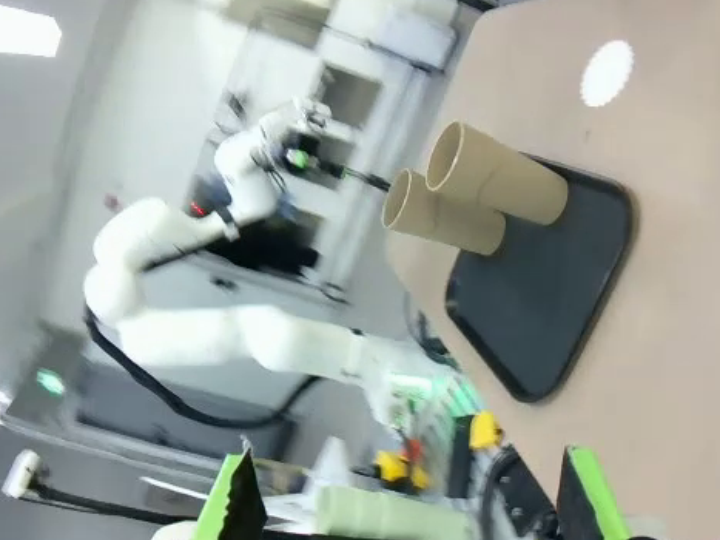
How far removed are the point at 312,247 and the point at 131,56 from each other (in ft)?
6.790

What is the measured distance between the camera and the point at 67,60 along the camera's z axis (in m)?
3.080

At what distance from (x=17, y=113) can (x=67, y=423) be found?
2993mm

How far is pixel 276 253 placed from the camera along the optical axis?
4336 mm

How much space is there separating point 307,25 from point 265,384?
290.4 cm

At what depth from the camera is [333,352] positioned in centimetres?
106.5

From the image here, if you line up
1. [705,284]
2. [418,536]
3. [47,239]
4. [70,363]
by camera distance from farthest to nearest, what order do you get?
[70,363] → [47,239] → [418,536] → [705,284]

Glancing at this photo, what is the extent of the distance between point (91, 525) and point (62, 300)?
207.5cm

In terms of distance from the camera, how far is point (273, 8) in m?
3.876

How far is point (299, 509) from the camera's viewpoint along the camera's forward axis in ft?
3.715

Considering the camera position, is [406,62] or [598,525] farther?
[406,62]

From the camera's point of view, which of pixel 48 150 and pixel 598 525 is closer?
pixel 598 525

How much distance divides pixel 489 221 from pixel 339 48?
3697 mm

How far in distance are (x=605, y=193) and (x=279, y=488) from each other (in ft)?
10.922

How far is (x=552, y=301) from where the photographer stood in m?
0.605

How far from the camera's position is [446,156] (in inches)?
26.01

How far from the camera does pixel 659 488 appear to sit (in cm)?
39.2

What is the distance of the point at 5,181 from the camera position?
2.795 metres

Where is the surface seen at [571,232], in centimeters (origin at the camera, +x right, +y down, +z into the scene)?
(24.1, -4.6, 61.1)

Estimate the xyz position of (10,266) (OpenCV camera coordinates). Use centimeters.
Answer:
(-235.9, -6.2, 326.9)

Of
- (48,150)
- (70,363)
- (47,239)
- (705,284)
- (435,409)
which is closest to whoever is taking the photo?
(705,284)

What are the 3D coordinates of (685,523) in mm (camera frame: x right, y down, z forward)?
(252, 196, 353)
